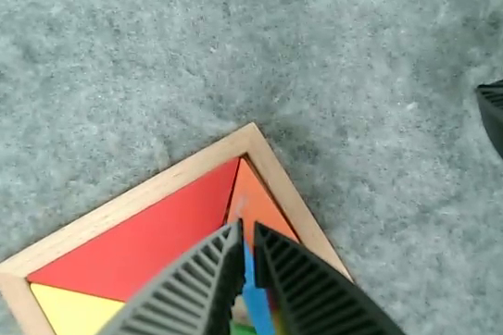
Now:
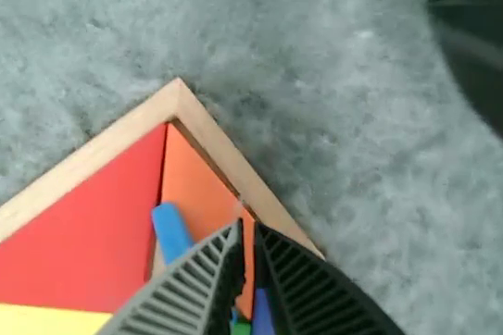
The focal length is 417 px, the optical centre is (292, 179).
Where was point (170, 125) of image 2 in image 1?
[242, 160]
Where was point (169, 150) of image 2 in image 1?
[239, 180]
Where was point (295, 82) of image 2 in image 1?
[344, 137]
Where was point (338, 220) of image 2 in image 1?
[369, 256]
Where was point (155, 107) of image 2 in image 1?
[231, 144]
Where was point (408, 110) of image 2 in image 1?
[434, 171]
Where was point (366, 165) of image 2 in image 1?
[396, 212]
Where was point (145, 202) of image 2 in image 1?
[214, 221]
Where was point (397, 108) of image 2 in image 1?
[425, 169]
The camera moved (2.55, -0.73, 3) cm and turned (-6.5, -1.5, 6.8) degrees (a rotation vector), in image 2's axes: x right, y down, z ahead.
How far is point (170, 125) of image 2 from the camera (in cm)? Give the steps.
In image 1: (242, 160)
Lens distortion: small
Without the rotation = (242, 160) rotated by (6.5, 1.5, -6.8) degrees = (248, 118)
Shift in x = 248 − 170 = 78 px
Pixels from centre = 248 − 292 = -44 px
Depth = (focal length × move right − pixels from centre × move ahead) ÷ shift = (417 × 2.55 − (-44) × 3) ÷ 78 = (1063.35 − (-132)) ÷ 78 = 1195.35 ÷ 78 = 15.3 cm
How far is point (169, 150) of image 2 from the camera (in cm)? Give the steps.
In image 1: (239, 180)
Lens distortion: small
Without the rotation = (239, 180) rotated by (6.5, 1.5, -6.8) degrees = (247, 138)
Shift in x = 247 − 169 = 78 px
Pixels from centre = 247 − 292 = -45 px
Depth = (focal length × move right − pixels from centre × move ahead) ÷ shift = (417 × 2.55 − (-45) × 3) ÷ 78 = (1063.35 − (-135)) ÷ 78 = 1198.35 ÷ 78 = 15.4 cm
